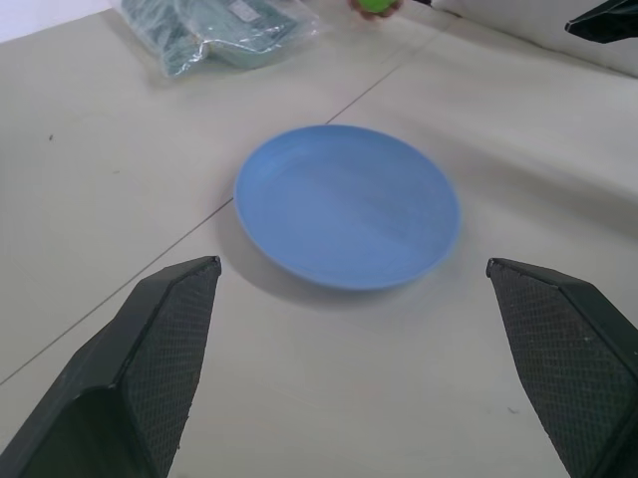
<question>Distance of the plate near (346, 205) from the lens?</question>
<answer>Roughly 35.7 cm.</answer>
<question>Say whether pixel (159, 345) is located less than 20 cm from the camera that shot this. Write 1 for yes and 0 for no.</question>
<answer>1</answer>
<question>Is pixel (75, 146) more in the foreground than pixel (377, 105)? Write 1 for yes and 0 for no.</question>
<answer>1</answer>
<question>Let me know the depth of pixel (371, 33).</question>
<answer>60.2 cm, roughly.</answer>
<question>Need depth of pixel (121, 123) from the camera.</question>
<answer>42.1 cm.</answer>
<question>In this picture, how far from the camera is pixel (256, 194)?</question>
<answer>About 34.8 cm from the camera.</answer>
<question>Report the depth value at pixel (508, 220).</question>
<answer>It's about 36.9 cm away.</answer>
